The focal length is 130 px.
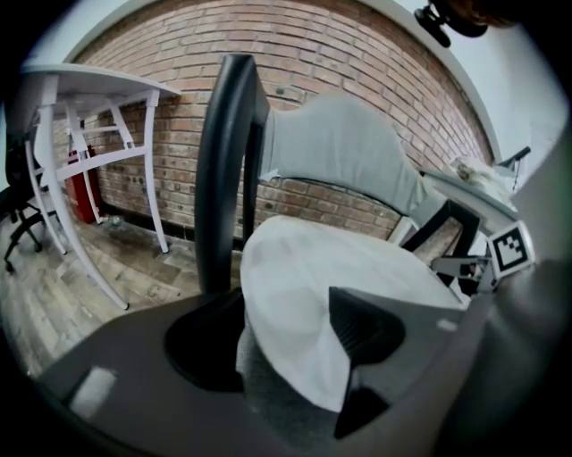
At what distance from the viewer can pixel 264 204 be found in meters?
0.614

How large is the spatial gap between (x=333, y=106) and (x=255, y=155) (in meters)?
0.280

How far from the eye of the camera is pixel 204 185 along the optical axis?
0.237ft

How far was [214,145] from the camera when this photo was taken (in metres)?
0.066

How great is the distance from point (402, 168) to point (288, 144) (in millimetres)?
354

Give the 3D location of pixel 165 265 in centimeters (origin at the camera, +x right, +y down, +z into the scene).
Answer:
(-63.1, 20.4, 53.7)

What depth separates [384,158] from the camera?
1.061 ft

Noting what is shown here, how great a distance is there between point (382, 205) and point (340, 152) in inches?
19.76

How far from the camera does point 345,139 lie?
0.305 metres

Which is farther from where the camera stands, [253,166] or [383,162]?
[383,162]

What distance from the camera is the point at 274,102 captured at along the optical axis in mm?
391

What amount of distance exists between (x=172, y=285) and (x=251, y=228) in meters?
0.596

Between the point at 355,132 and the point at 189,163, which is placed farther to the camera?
the point at 189,163

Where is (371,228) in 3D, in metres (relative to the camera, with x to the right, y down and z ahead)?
(0.488, 0.012, 0.718)

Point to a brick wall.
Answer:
(340, 54)

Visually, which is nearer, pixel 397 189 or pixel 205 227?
pixel 205 227

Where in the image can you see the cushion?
(331, 277)

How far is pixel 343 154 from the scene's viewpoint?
323 mm

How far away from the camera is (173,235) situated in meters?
0.665
